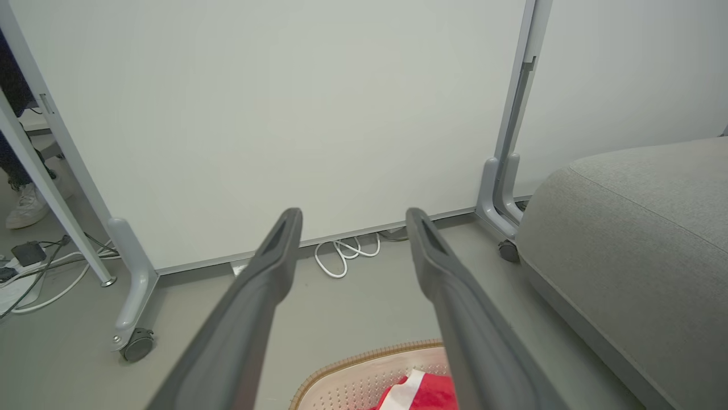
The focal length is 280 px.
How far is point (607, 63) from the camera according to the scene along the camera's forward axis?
0.739 metres

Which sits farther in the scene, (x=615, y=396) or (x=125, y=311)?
(x=125, y=311)

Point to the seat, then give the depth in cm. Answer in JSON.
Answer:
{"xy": [637, 227], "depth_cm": 39.6}

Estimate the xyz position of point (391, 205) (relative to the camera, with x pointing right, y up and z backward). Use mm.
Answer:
(81, -26, -779)

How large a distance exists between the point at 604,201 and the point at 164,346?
910 mm

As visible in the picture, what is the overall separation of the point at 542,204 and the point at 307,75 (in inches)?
21.55

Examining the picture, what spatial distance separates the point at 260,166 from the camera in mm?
627

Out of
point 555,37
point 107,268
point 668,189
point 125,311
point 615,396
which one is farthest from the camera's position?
point 107,268

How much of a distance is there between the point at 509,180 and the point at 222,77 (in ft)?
2.656

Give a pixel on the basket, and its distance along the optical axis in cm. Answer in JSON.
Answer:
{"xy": [353, 381], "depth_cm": 41.9}

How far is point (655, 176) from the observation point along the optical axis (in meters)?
0.433

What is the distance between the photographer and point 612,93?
79.5 centimetres

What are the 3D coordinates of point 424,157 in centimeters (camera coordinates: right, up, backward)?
(16.1, 10.2, -72.8)

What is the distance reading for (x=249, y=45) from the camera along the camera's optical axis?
0.510 meters

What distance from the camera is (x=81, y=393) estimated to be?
50.5 centimetres

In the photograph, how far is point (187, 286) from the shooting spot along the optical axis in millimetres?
739

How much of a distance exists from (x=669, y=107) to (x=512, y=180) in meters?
0.648

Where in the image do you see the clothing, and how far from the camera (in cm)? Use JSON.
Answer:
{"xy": [424, 390], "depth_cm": 40.5}

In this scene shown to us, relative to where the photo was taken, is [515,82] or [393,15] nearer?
[393,15]

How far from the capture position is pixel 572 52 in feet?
2.277
